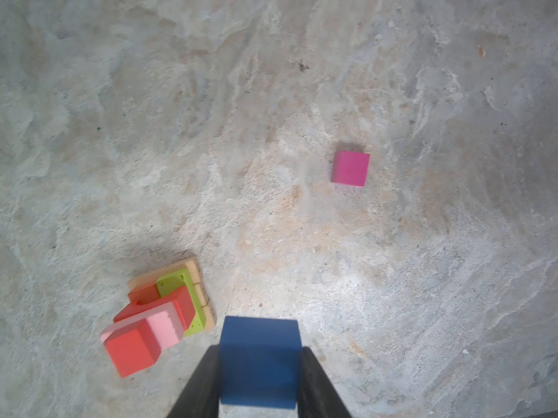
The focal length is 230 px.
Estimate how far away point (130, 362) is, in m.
0.177
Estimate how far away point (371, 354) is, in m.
0.276
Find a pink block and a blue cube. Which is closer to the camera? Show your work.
Pink block: pixel (351, 163), depth ≈ 22.9 cm
Blue cube: pixel (260, 344), depth ≈ 8.0 cm
Comparison: 8.0 < 22.9
Answer: blue cube
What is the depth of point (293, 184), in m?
0.247
